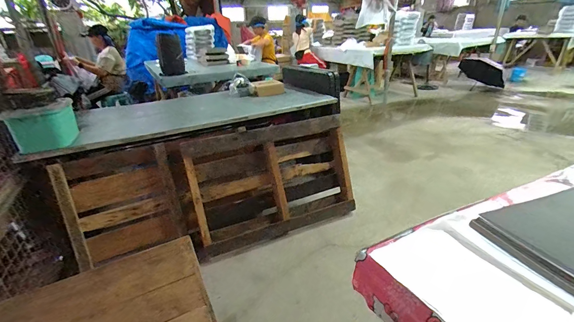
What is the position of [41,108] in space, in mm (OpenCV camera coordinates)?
(-1190, -254, 1413)

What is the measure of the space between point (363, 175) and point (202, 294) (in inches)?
65.15

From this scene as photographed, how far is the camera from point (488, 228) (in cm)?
66.7

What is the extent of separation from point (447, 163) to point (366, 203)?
3.464ft

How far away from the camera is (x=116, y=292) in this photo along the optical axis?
907 millimetres

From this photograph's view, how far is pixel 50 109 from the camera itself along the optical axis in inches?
57.23

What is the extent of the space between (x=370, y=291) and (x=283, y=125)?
1.28 metres

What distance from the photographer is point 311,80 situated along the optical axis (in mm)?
2175

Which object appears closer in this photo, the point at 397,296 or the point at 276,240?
the point at 397,296

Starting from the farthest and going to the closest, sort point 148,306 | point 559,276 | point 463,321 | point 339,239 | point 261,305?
1. point 339,239
2. point 261,305
3. point 148,306
4. point 559,276
5. point 463,321

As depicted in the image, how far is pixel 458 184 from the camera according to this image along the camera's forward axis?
2222 millimetres

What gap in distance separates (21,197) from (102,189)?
32.3cm

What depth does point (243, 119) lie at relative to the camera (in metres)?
1.74

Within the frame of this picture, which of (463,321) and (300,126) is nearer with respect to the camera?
(463,321)

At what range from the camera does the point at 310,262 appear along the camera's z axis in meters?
1.67

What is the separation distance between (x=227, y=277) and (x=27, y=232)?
3.539 feet

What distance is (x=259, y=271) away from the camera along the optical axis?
5.165 feet

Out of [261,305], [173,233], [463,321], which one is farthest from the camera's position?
[173,233]

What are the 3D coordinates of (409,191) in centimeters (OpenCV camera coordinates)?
(91.0, 22.7, 215.9)

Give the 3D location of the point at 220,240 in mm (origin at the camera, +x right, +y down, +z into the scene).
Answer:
(-384, 460, 1692)

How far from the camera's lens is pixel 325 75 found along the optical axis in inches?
81.48

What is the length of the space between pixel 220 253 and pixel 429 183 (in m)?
1.64

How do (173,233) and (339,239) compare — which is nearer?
(173,233)
